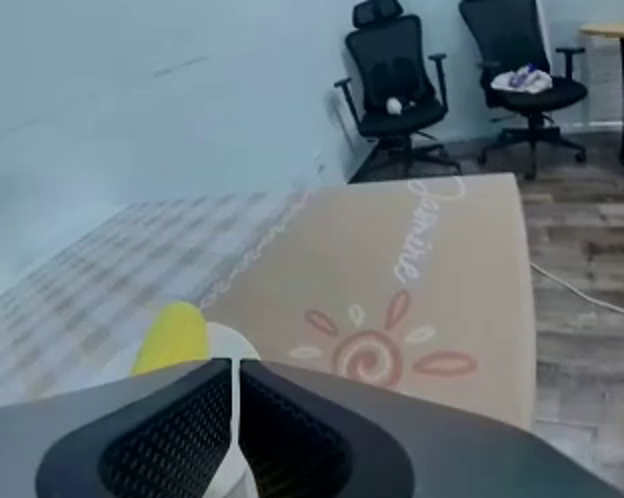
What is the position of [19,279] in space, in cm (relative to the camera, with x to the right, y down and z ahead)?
(-64.5, 9.2, 48.4)

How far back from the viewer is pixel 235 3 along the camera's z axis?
3.473ft

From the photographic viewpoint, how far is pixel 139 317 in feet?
0.904

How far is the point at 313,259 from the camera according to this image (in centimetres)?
28.4

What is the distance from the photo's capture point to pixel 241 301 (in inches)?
10.29

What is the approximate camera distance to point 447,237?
10.03 inches

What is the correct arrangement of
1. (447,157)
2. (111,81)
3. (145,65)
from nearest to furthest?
(111,81), (145,65), (447,157)

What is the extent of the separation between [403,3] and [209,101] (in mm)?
1713

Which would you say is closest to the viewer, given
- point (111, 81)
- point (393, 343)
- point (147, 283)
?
point (393, 343)

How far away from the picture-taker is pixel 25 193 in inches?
21.02

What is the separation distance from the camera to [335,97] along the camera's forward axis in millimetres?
1833

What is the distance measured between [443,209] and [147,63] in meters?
0.993

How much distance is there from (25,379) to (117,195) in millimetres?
674

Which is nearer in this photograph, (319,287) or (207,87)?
(319,287)

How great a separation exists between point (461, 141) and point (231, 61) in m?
1.829

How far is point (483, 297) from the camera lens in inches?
7.76

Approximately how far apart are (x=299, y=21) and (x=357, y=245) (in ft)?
5.772

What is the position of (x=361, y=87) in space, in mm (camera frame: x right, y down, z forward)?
(400, -1175, 2061)

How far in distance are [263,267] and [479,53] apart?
229.4 cm

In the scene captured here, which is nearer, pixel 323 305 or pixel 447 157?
pixel 323 305

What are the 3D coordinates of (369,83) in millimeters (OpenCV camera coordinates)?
(421, -1097, 1873)

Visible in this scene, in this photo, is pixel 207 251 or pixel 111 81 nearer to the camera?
pixel 207 251

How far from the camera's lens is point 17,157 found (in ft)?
1.647
